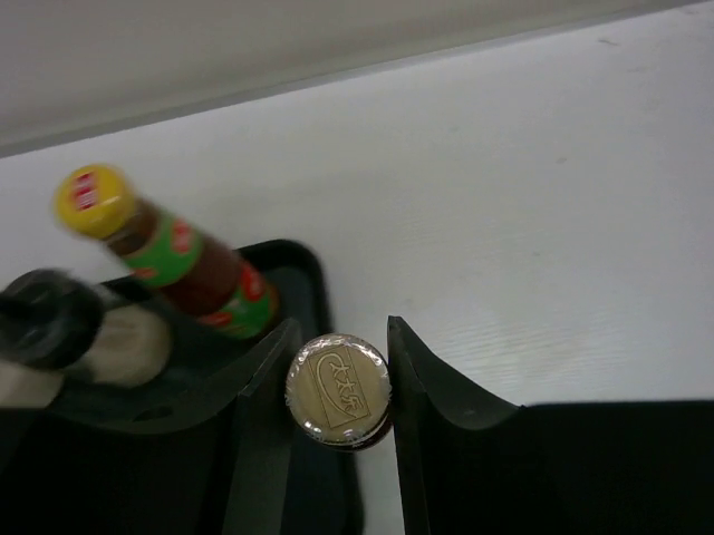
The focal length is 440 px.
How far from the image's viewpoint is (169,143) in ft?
1.46

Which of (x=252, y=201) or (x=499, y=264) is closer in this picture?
(x=499, y=264)

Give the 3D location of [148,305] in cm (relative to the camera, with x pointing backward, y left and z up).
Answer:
(-37.7, 18.2, -3.0)

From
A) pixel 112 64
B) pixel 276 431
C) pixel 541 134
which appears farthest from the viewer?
pixel 112 64

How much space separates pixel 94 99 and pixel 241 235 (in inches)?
9.48

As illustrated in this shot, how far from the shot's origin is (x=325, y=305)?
33.4 cm

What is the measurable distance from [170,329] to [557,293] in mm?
313

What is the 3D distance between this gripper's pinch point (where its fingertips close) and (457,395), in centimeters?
7.2

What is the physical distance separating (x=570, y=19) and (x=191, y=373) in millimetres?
489

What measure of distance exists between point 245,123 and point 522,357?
33.6cm

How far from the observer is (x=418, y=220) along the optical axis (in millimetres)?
369

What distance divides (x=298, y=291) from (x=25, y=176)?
340 millimetres

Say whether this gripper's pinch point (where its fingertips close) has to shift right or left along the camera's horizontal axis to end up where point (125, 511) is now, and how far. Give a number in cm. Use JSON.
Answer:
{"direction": "left", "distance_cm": 2.0}

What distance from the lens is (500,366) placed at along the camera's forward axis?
317 mm

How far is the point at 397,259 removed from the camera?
0.36 meters

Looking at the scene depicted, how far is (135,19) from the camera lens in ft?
1.25

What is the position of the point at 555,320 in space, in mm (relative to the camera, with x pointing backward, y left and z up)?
(-323, -145, -36)

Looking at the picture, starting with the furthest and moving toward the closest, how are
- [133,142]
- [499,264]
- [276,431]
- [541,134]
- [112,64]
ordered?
1. [133,142]
2. [112,64]
3. [541,134]
4. [499,264]
5. [276,431]

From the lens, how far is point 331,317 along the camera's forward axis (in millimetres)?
351

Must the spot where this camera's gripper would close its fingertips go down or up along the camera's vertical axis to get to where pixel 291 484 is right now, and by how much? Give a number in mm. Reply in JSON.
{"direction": "down", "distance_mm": 132}

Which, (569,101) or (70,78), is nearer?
(569,101)

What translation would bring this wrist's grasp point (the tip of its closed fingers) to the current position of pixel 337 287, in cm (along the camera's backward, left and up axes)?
(-21.0, 1.3, 0.7)

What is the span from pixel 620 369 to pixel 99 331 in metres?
0.35

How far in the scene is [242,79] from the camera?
0.46 metres

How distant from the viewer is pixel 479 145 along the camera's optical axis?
1.270ft

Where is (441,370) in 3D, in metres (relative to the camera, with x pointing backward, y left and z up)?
(-0.096, -0.018, -0.022)

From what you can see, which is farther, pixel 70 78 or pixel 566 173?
pixel 70 78
